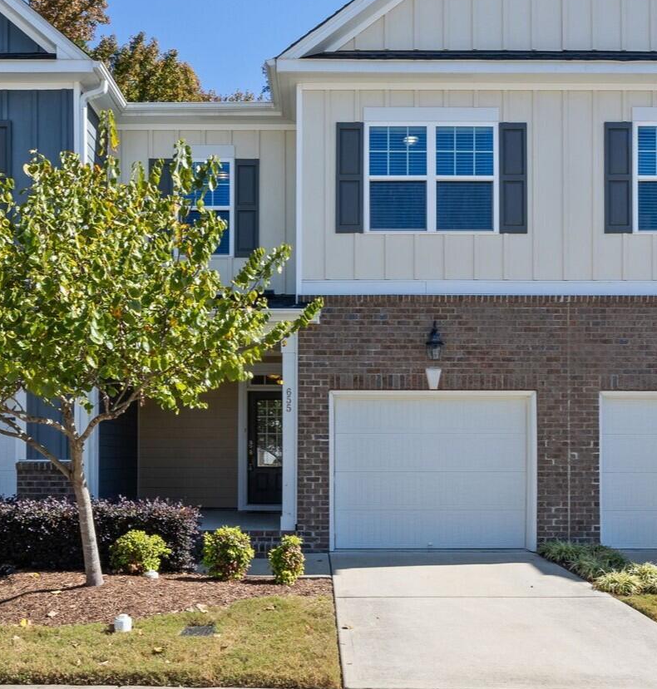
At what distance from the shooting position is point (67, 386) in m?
8.25

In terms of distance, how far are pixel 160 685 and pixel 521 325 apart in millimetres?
7043

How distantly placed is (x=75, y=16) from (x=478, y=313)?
17.4m

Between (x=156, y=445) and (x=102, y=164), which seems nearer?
(x=102, y=164)

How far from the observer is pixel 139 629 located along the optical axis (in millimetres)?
7985

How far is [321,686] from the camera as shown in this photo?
6762 millimetres

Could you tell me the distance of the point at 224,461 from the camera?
15.9 m

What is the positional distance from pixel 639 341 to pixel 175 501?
7657 millimetres

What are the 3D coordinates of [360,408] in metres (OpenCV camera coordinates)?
(0.41, 0.82, 12.41)

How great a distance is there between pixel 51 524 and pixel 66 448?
6.22 ft

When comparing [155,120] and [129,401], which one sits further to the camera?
[155,120]

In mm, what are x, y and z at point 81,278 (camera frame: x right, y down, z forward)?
(-2105, -562, 8164)

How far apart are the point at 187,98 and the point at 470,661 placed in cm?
2116

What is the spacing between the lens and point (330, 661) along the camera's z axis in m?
7.23

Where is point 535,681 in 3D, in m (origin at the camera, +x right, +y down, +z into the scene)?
(1.49, 2.43, 6.98)

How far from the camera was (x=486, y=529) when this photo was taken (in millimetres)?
12368

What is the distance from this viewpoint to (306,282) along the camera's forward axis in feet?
39.9

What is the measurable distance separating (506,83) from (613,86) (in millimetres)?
1384

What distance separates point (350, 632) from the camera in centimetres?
828

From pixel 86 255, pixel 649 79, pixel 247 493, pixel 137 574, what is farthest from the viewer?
pixel 247 493

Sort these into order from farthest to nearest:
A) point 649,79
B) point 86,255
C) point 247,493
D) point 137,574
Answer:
point 247,493
point 649,79
point 137,574
point 86,255

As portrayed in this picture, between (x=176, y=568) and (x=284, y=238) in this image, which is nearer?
(x=176, y=568)

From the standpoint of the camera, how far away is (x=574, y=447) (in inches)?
481
